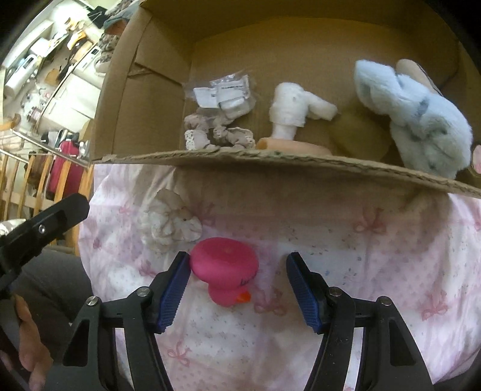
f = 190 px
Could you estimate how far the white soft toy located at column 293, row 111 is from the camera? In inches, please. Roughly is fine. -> 4 inches.
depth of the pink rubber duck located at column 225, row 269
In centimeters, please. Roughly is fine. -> 10 centimeters.
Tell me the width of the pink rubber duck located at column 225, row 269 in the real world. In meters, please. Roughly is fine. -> 0.04 meters.
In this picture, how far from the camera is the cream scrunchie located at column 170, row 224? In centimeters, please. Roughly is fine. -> 14 centimeters.
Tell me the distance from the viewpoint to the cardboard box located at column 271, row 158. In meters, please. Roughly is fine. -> 0.05 meters.
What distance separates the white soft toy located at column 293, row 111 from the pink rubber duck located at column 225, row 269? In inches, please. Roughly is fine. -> 4 inches.
